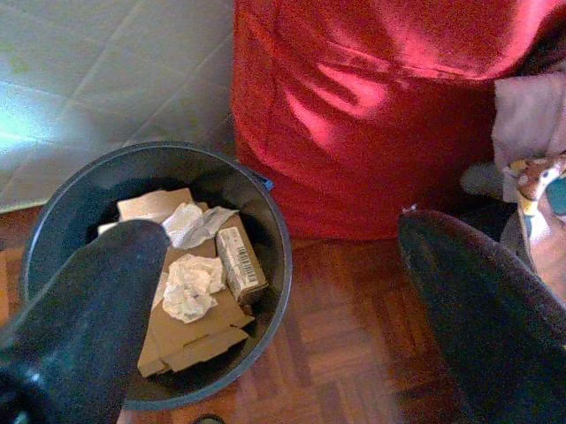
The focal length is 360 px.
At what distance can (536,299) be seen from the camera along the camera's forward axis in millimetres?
61

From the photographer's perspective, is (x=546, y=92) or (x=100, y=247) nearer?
(x=100, y=247)

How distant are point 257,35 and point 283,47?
0.076 ft

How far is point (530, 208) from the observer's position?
0.317 m

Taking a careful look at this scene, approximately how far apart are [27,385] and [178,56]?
417 mm

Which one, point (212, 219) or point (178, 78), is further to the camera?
point (212, 219)

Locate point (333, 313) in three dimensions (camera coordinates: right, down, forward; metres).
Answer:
(0.098, 0.197, 0.671)

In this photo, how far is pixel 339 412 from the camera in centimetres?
62.3

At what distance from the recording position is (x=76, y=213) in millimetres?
431

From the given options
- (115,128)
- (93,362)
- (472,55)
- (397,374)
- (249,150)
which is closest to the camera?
(93,362)

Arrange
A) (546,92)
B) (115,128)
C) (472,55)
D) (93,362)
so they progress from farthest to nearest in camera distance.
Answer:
1. (115,128)
2. (546,92)
3. (472,55)
4. (93,362)

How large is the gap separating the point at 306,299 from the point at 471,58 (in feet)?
1.713

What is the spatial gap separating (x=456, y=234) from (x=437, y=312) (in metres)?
0.021

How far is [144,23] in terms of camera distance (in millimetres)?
352

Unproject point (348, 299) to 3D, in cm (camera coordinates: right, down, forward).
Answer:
(12.8, 17.5, 68.0)

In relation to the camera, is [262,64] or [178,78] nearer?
[262,64]

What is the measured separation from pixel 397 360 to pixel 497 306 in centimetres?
66.9

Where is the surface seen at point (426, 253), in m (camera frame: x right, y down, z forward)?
(0.036, 0.011, 0.088)

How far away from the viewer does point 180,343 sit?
0.492 m

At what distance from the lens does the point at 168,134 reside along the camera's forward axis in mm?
573

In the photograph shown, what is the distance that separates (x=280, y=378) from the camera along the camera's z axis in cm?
63.2

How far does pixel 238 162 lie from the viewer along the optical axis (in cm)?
47.9

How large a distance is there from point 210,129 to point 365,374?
511mm
